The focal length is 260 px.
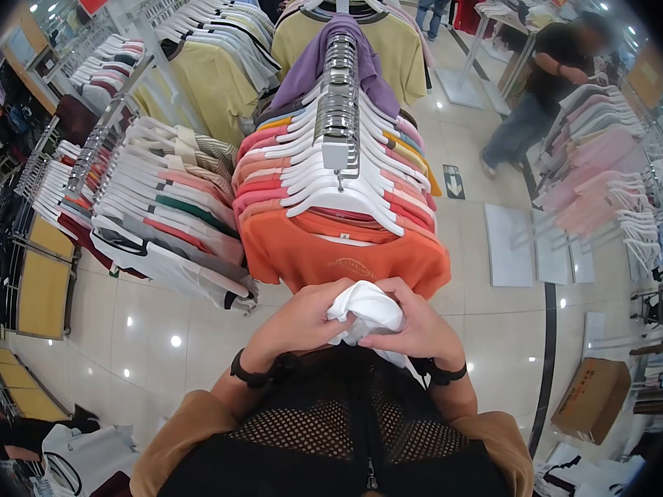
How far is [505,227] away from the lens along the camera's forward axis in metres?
1.484

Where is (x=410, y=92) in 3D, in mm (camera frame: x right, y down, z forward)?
(229, -440, 604)

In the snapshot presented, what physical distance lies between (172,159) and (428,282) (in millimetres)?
601

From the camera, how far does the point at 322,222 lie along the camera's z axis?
0.438 meters

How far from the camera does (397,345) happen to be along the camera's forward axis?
0.302 metres

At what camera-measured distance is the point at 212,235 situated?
508mm

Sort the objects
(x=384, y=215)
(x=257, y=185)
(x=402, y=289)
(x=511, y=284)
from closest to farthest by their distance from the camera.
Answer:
(x=402, y=289), (x=384, y=215), (x=257, y=185), (x=511, y=284)

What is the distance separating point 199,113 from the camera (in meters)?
0.612

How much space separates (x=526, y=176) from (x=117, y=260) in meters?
2.559

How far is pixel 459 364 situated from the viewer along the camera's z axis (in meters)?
0.320

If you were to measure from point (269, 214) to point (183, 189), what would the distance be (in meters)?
0.219

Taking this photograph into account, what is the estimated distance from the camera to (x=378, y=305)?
0.999 ft

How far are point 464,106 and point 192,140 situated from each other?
88.58 inches

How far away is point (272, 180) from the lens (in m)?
0.424

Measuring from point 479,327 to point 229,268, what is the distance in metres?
1.494

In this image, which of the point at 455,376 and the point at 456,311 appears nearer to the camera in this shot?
the point at 455,376

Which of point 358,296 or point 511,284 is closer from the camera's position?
point 358,296

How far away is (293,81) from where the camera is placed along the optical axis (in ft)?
1.415

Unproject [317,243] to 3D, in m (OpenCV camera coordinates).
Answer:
(-0.028, -0.010, 0.506)

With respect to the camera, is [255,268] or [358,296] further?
[255,268]

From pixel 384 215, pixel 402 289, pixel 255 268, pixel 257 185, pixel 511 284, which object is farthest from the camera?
pixel 511 284

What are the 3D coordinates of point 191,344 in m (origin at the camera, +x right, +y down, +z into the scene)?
(-0.827, 0.577, 1.278)

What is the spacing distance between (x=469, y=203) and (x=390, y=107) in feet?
4.603
